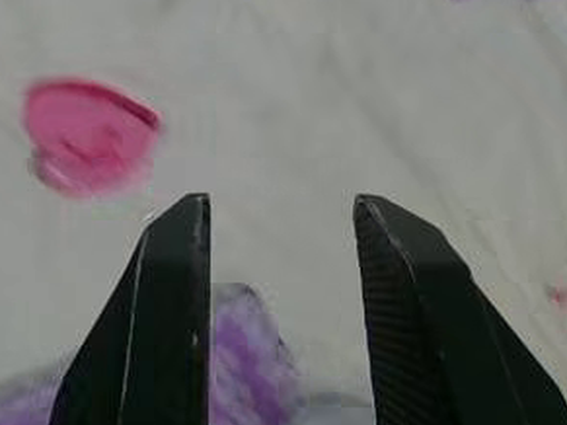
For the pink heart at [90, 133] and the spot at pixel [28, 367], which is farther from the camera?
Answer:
The pink heart at [90, 133].
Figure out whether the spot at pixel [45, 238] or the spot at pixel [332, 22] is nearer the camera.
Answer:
The spot at pixel [45, 238].
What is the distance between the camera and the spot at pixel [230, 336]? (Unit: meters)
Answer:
0.333 m.
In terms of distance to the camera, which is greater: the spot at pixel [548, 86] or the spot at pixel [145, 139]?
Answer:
The spot at pixel [548, 86].
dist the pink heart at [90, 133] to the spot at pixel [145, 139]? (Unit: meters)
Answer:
0.025 m.
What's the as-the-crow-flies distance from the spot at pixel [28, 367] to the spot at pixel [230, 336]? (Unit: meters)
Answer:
0.081 m.
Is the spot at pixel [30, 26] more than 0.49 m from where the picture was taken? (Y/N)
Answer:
N.
